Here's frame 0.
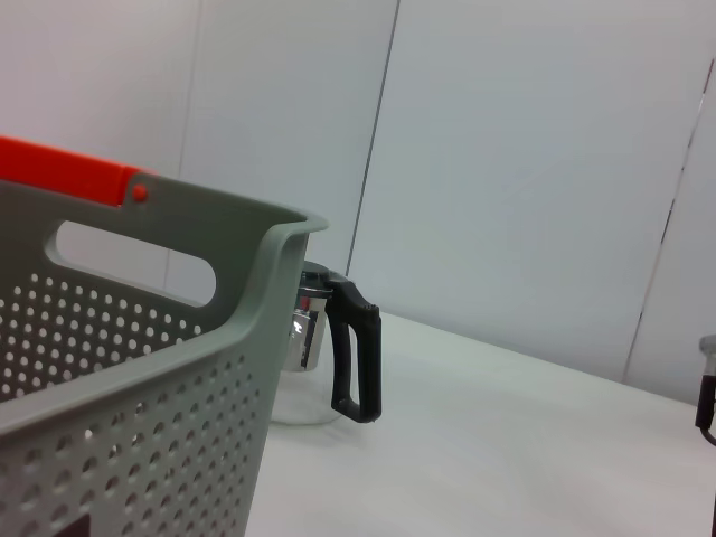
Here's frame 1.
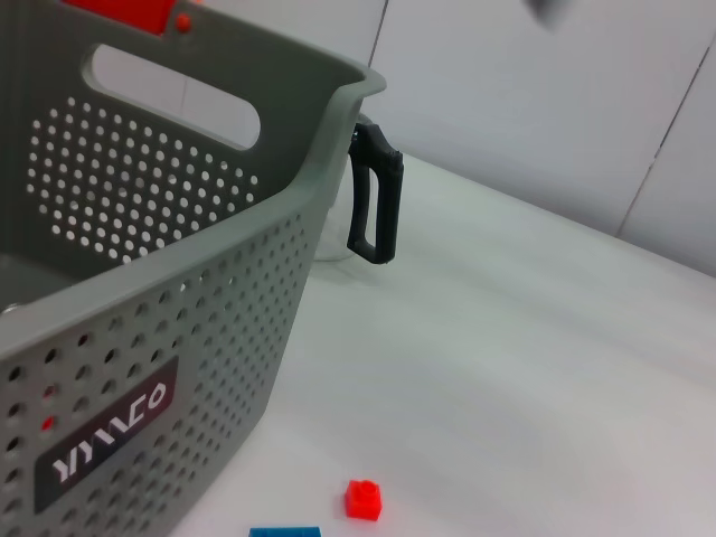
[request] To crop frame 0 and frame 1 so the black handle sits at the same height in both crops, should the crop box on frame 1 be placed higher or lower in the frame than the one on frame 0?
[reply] higher
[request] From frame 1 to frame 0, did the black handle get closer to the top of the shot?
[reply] no
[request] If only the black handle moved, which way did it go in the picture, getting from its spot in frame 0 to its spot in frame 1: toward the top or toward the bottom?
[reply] toward the top
